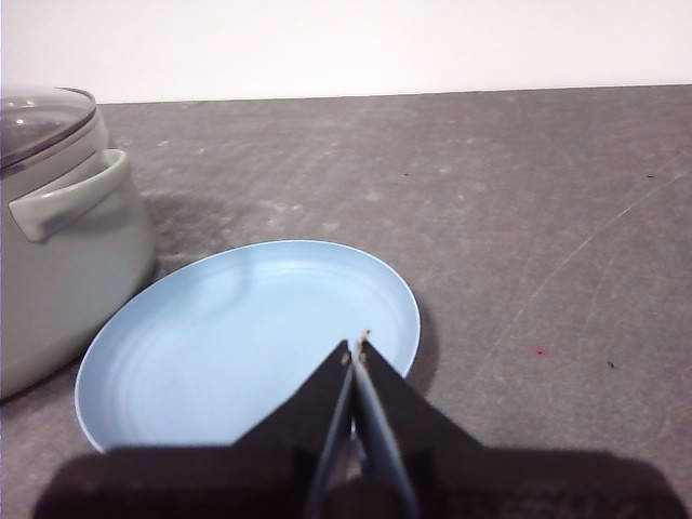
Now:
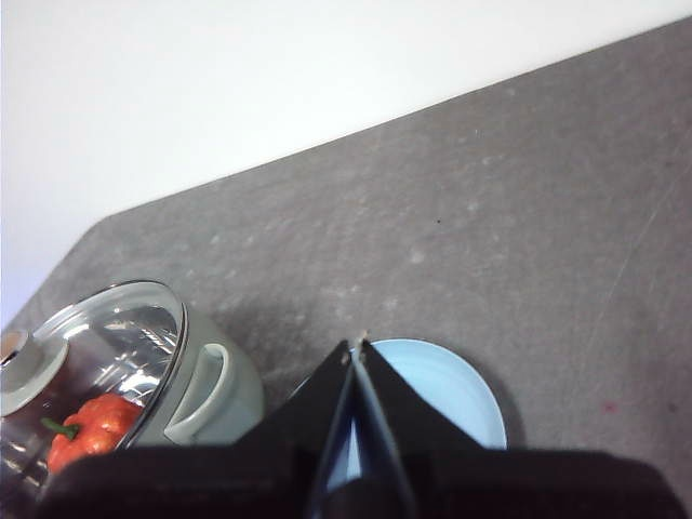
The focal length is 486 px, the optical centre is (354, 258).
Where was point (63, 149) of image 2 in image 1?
[40, 15]
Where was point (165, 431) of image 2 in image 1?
[11, 204]
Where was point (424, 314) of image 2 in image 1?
[363, 240]
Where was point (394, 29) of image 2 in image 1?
[419, 1]
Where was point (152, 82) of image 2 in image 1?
out of view
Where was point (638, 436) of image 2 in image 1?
[566, 384]
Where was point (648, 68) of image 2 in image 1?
[646, 109]
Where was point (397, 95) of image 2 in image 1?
[400, 72]
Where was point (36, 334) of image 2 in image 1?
out of view
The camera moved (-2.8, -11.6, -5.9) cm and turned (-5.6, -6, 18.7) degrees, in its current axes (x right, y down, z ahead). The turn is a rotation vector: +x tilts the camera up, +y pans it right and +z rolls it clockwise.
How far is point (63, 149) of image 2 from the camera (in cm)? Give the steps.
Match in image 1: (40, 15)
Lens distortion: small
With the camera's turn undone = (40, 15) rotated by (5.6, 6, -18.7) degrees = (30, 78)
Shift in y = 78 - 149 = -71 px
Pixels from centre = 78 - 258 = -180 px
Depth = (focal length * move down - pixels from centre * move ahead) / shift = (486 * (-11.6) - (-180) * (-5.9)) / (-71) = (-5637.6 - 1062) / (-71) = -6699.6 / (-71) = 94.4 cm
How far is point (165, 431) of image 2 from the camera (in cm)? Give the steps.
Match in image 1: (11, 204)
Lens distortion: small
With the camera's turn undone = (11, 204) rotated by (5.6, 6, -18.7) degrees = (74, 260)
Shift in y = 260 - 431 = -171 px
Pixels from centre = 260 - 258 = 2 px
Depth = (focal length * move down - pixels from centre * move ahead) / shift = (486 * (-11.6) - 2 * (-5.9)) / (-171) = (-5637.6 - (-11.8)) / (-171) = -5625.8 / (-171) = 32.9 cm
